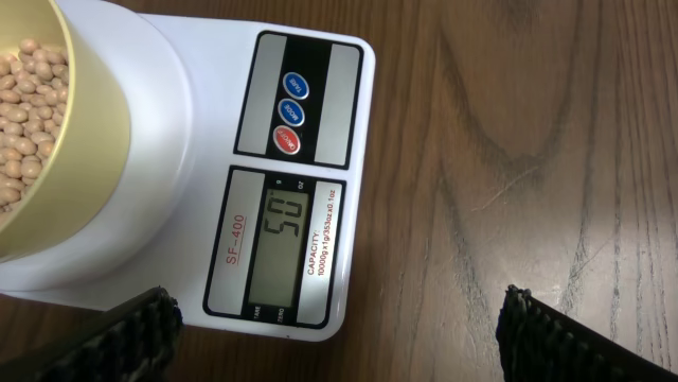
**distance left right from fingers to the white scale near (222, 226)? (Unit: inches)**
left: 2.1

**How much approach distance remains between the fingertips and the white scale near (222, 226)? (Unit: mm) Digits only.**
64

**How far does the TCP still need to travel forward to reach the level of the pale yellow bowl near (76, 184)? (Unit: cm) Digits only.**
3.4

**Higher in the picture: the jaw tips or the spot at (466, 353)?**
the jaw tips

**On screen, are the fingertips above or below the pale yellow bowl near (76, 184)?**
below

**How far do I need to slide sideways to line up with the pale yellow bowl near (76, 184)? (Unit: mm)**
left: 89

